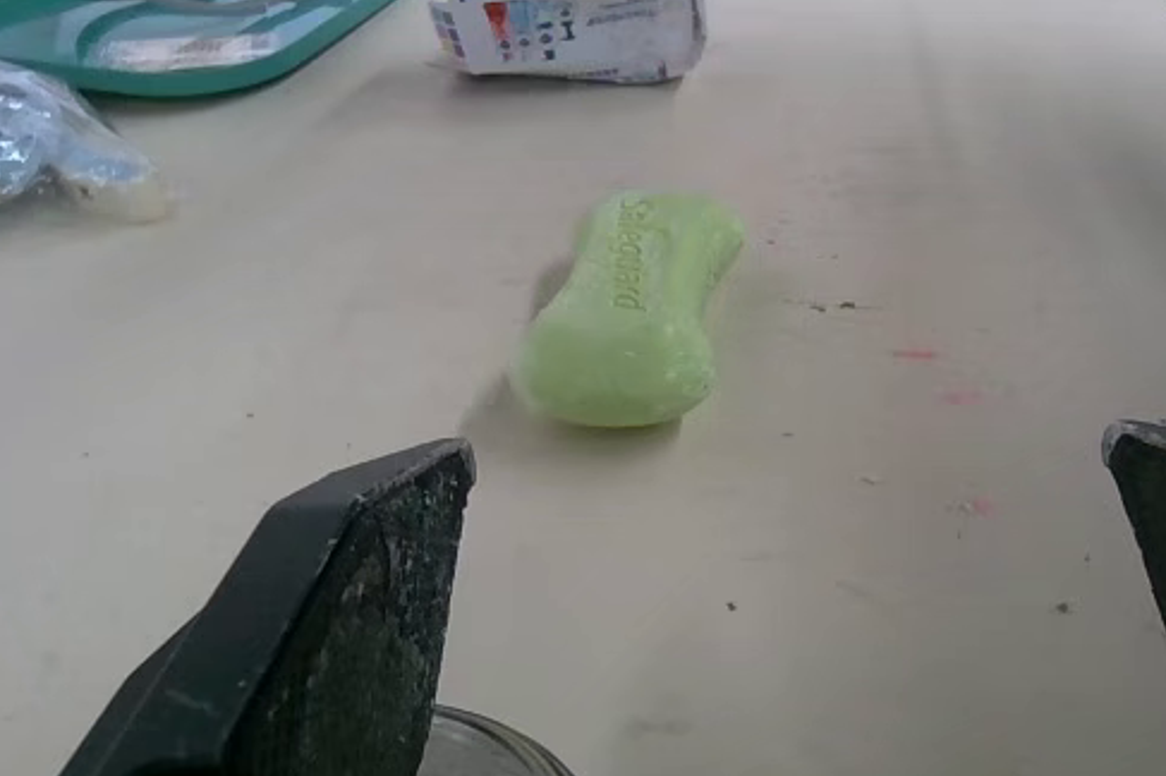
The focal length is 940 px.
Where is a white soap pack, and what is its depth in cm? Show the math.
Position in the image: (618, 17)
Opposite edges: (444, 45), (702, 3)
Span in the image = sqrt((702 - 444)**2 + (45 - 3)**2) = 261 px
Actual span ~ 11.2 cm
Distance = focal length * actual span / span in the image = 940 * 11.2 / 261 = 40.3 cm
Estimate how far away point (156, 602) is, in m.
0.192
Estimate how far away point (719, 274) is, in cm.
26.2
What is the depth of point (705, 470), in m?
0.209
